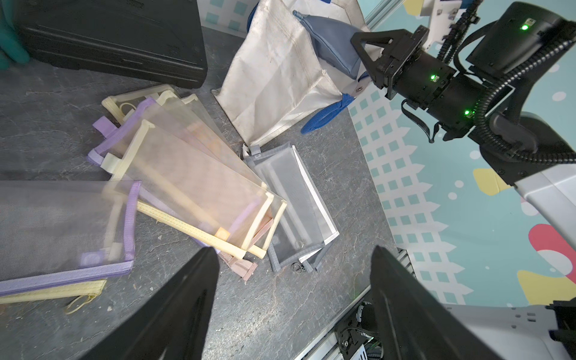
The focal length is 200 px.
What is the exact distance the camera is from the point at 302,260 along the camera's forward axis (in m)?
0.430

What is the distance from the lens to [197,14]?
406 mm

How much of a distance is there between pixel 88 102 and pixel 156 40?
0.469ft

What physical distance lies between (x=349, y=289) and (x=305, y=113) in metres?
0.423

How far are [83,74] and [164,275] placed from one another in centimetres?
32.7

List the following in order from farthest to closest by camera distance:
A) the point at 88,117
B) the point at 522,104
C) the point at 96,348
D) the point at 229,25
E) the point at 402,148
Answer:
the point at 402,148 → the point at 229,25 → the point at 88,117 → the point at 522,104 → the point at 96,348

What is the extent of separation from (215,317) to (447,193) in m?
0.666

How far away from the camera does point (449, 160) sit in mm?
582

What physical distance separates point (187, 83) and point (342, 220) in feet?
1.600

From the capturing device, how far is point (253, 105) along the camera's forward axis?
42.5 cm

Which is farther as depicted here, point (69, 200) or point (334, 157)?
point (334, 157)

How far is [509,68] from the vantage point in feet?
0.702

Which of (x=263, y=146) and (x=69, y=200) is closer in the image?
(x=69, y=200)

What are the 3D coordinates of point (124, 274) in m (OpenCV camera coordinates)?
(-0.221, 0.123, 0.266)

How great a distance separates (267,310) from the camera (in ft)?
1.252

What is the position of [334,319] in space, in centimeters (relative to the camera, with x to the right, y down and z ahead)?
(9.9, 31.0, 46.1)

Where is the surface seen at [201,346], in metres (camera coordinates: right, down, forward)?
(-0.036, 0.065, 0.081)

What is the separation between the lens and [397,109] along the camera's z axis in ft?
2.210

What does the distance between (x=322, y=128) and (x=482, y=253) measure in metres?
0.552

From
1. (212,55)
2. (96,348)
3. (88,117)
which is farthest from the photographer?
(212,55)

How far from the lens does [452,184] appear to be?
58.2cm

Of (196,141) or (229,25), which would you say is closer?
(196,141)

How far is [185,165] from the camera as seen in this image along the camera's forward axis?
0.323 metres
